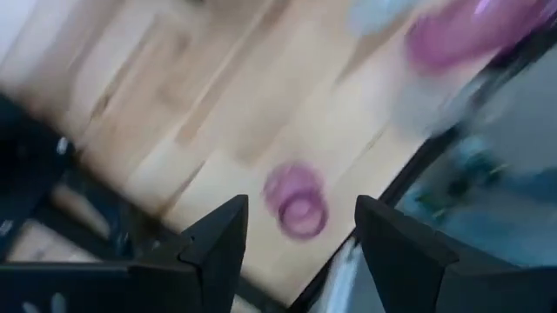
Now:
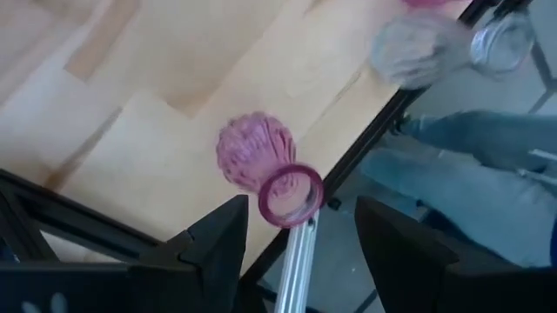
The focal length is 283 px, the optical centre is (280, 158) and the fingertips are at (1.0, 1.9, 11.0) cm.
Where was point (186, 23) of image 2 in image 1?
[250, 103]
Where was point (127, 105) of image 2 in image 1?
[208, 159]
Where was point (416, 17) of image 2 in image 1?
[426, 85]
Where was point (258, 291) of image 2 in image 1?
out of view
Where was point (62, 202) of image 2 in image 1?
[165, 226]
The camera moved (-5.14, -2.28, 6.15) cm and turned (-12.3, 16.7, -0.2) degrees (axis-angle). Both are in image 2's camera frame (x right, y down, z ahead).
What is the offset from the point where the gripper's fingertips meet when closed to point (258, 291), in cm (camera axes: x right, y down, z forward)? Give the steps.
Same point in image 1: out of view, so can't triangulate
Estimated depth: about 28.6 cm
Right of the camera: about -2.3 cm
Down from the camera: about 13.6 cm
From the fingertips = (right, down, depth) - fingertips = (-2.3, 13.6, 28.6) - (1.0, 1.9, 11.0) = (-3.3, 11.7, 17.6) cm
Between the fingers? no
